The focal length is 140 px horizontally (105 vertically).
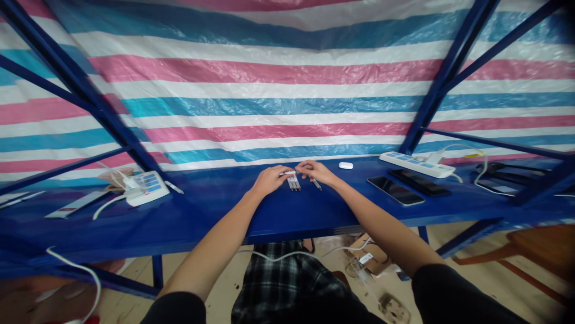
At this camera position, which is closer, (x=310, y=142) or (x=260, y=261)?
(x=260, y=261)

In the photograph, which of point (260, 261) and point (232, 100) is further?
point (232, 100)

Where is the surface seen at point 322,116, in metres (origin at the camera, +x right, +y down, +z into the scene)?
(0.149, -0.255, 0.595)

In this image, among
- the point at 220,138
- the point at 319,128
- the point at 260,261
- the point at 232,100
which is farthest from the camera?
the point at 319,128

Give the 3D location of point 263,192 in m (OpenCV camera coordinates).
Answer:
(-0.062, 0.106, 0.379)

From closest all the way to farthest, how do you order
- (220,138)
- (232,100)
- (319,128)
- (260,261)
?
(260,261) < (232,100) < (220,138) < (319,128)

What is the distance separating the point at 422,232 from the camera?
65.7 cm

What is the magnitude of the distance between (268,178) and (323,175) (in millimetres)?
152

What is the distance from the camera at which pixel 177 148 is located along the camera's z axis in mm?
596

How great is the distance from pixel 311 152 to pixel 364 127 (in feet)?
0.921

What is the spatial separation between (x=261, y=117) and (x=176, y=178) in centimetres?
54.3

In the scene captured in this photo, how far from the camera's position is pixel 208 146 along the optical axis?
0.607 m

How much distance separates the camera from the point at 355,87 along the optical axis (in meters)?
0.537

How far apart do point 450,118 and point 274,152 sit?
2.572ft

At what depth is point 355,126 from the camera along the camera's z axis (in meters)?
0.641

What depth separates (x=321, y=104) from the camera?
1.856 feet

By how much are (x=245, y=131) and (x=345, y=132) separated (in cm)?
45.2

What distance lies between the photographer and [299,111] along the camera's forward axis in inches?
22.25

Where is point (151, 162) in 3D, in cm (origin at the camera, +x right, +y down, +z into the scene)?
(-57.5, -0.1, 59.8)

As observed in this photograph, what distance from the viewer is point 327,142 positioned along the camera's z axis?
2.217 ft

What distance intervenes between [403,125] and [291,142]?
50.1 cm

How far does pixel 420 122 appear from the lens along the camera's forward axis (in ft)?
1.913
